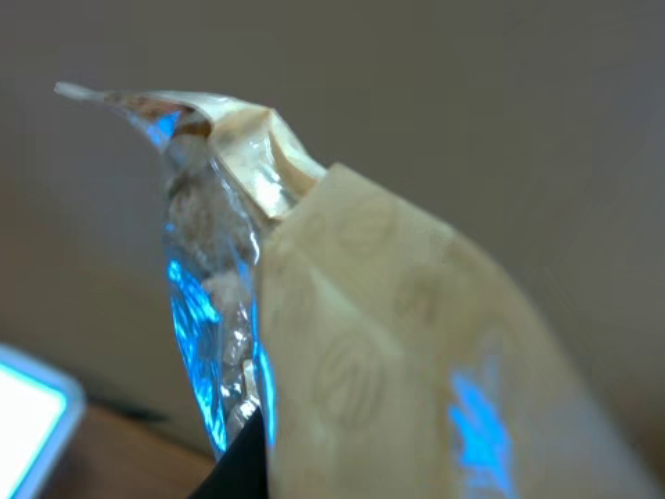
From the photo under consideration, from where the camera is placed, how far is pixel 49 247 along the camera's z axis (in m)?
0.344

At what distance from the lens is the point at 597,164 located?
1.136ft

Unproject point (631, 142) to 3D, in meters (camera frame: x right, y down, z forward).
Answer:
(0.224, -0.080, 0.339)

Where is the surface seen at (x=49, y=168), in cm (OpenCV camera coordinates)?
(-20.0, -5.7, 31.0)

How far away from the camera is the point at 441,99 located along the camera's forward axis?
0.311 metres

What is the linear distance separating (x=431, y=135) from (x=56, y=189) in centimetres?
27.4

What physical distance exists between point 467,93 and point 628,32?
0.110 m

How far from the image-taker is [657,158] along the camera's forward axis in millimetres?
347

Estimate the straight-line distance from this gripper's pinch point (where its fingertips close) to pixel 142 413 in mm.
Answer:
416

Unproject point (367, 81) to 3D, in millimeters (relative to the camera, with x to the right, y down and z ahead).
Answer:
(23, -112, 298)

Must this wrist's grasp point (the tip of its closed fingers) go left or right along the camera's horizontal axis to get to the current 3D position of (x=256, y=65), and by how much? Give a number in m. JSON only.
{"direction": "left", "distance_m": 0.046}

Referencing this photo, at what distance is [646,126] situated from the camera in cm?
33.3

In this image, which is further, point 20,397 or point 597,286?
point 597,286

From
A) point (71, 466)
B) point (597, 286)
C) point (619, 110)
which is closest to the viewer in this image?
point (619, 110)

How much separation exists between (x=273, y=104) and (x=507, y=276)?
241 mm

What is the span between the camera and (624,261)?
39.7cm

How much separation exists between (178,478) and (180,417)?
5.6 cm

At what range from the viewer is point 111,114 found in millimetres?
295

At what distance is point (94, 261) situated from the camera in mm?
354

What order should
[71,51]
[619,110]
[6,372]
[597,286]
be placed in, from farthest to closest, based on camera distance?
1. [597,286]
2. [619,110]
3. [6,372]
4. [71,51]

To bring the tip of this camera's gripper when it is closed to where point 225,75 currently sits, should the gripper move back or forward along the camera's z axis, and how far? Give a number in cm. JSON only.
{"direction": "forward", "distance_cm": 19.3}

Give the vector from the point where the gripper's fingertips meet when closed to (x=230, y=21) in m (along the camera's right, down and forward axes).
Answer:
(-0.060, -0.174, 0.176)

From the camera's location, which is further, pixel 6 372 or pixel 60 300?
pixel 60 300

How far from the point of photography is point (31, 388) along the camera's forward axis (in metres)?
0.297

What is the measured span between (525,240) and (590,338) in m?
0.147

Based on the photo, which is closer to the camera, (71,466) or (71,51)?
(71,51)

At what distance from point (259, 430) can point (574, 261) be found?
39.0 cm
